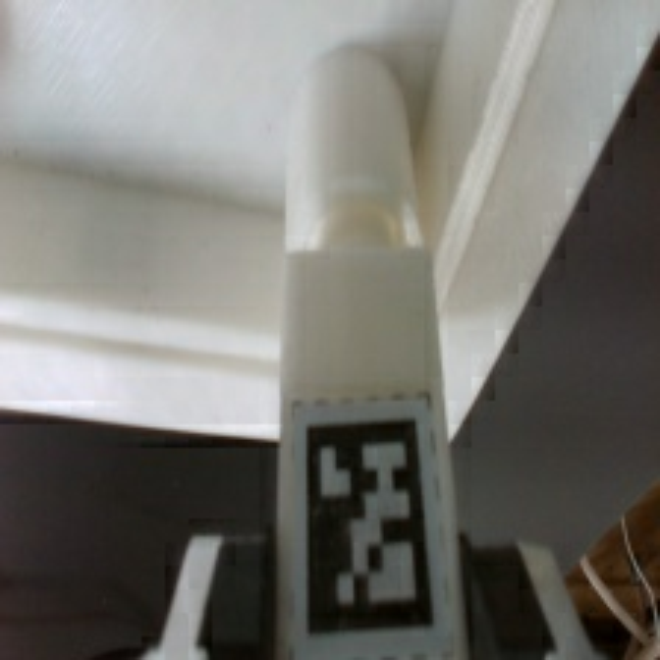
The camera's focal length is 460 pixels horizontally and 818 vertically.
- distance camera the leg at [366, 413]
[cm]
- ~7.7 centimetres.
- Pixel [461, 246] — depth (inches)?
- ~4.4 inches.
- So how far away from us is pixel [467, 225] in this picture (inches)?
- ~4.3 inches.
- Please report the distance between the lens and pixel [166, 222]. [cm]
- ~13.4 centimetres.
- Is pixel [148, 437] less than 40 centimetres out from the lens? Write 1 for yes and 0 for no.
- 1
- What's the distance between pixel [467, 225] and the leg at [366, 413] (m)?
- ~0.046 metres.
